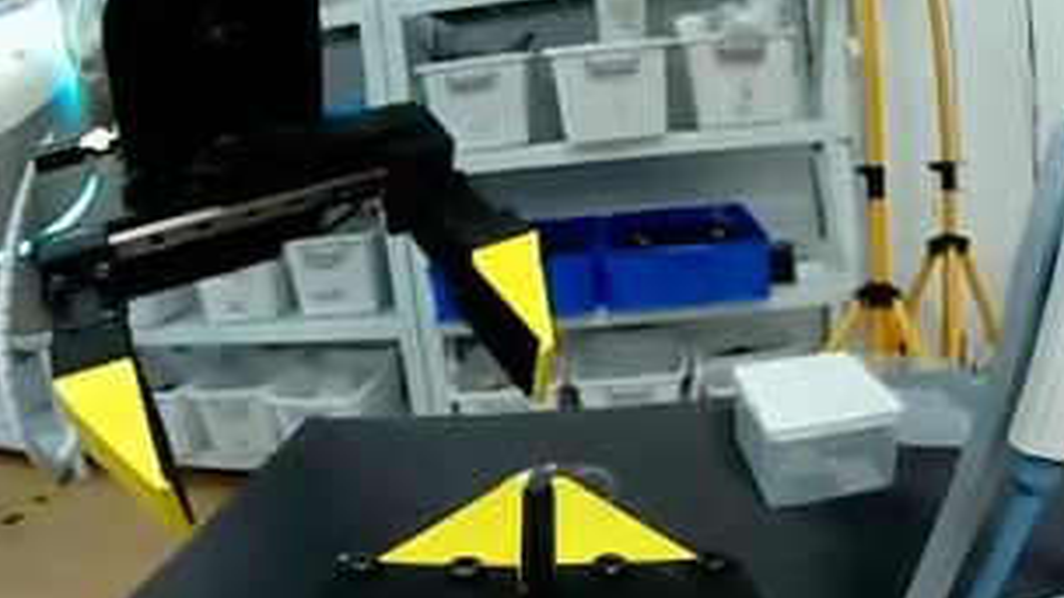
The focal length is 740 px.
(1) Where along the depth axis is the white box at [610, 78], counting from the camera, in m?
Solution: 1.69 m
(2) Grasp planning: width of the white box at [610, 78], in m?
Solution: 0.25 m
